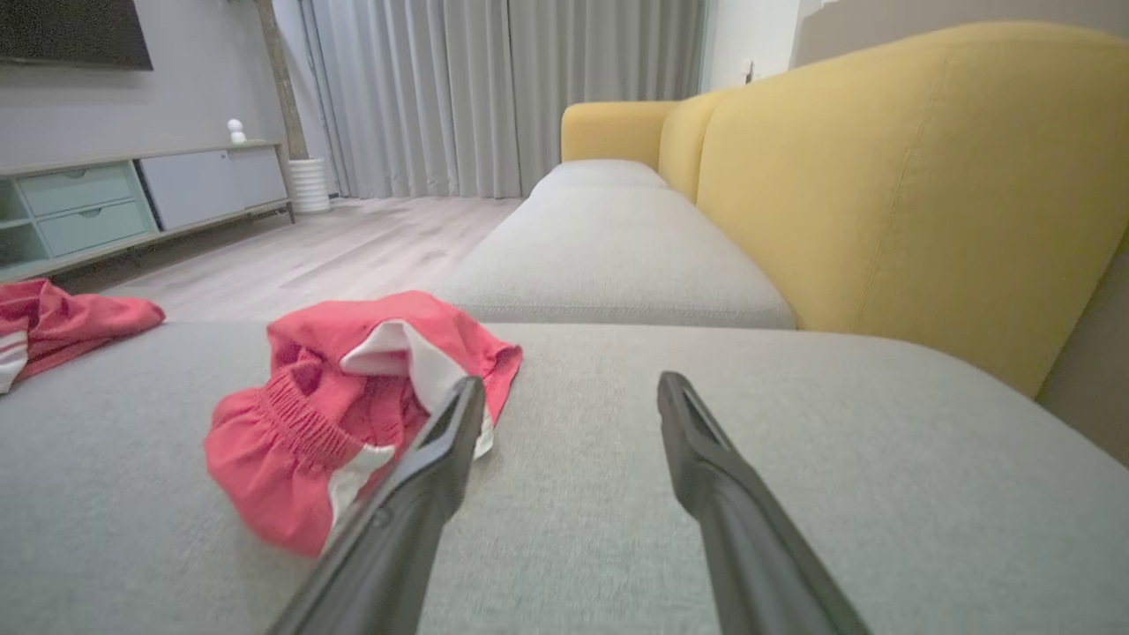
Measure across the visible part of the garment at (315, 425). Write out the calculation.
True size: about 18.6 cm
Endpoints: (219, 485), (479, 325)
Apparent size = sqrt((479 - 219)^2 + (485 - 325)^2) = 305 px
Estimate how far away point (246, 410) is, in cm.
19.7
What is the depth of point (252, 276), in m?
1.870
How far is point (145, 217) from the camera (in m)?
1.872
